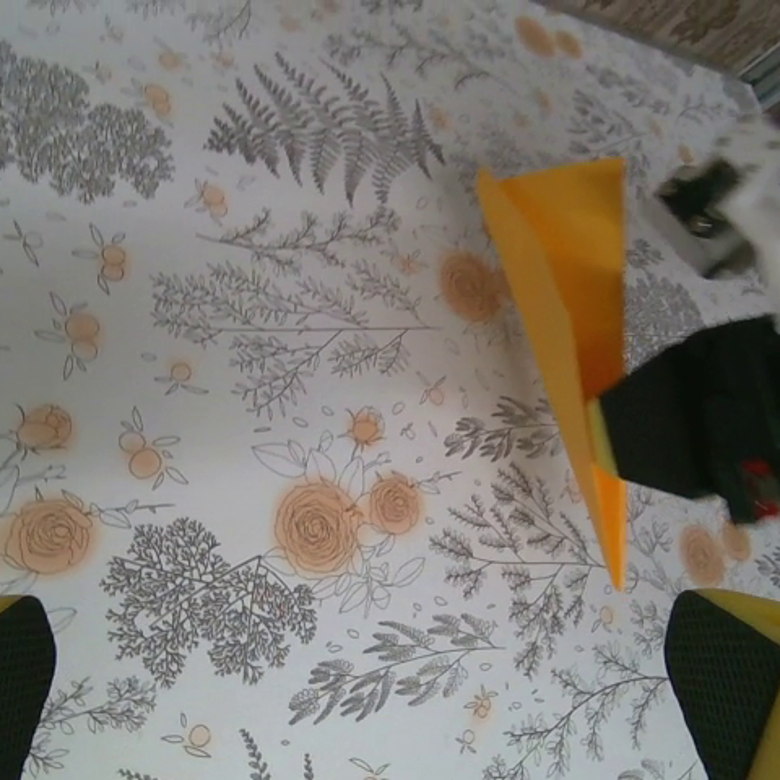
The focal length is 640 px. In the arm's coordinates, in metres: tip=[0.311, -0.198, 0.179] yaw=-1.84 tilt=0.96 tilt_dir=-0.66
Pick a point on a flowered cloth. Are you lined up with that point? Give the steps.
Flowered cloth: pixel (147, 325)
Going straight down, the gripper lands at: (138, 648)
Error right in the image ≈ -0.013 m
Error up in the image ≈ 0.128 m
Image right, in the arm's axes = (cos(yaw), sin(yaw)) = (cos(-1.84), sin(-1.84)) = (-0.266, -0.964)
Image up, in the arm's axes = (-sin(yaw), cos(yaw)) = (0.964, -0.266)
Move = error right × image right + error up × image up = -0.013 × (-0.266, -0.964) + 0.128 × (0.964, -0.266) = (0.127, -0.022) m
New position = tip + move = (0.311, -0.198) + (0.127, -0.022) = (0.438, -0.220) m
Distance to move = √(0.127² + (-0.022)²) = 0.129 m
Lined up (within 0.02 m)? 0.129 ≥ 0.02, so no
